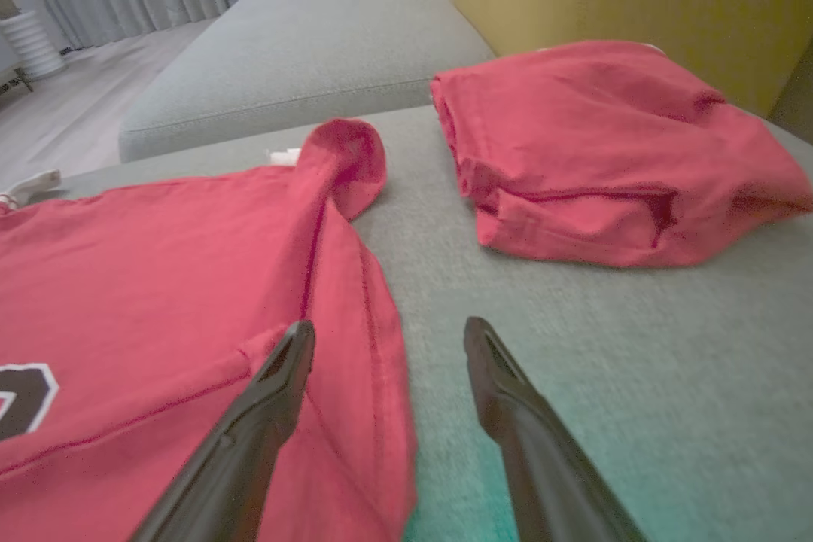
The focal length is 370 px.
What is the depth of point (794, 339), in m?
0.125
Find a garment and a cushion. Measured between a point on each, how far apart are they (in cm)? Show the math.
Garment: at (100, 309), depth: about 16.7 cm
Cushion: at (297, 62), depth: about 49.0 cm
Difference across the image: about 32.3 cm
Depth difference = 49.0 - 16.7 = 32.3 cm
Distance = sqrt(difference across the image^2 + depth difference^2) = sqrt(32.3^2 + 32.3^2) = 45.7 cm
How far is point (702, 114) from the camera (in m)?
0.192
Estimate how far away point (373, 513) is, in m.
0.100
